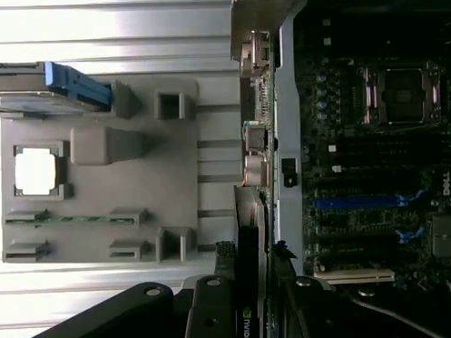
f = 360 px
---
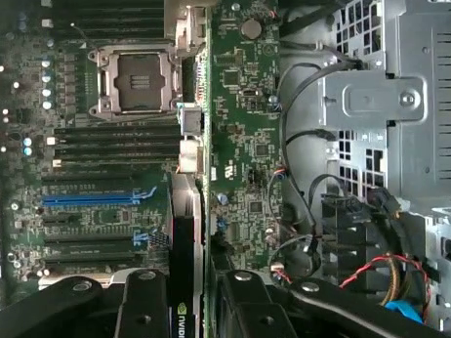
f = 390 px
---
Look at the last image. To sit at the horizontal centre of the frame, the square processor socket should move right.
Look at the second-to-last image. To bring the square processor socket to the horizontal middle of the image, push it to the left.
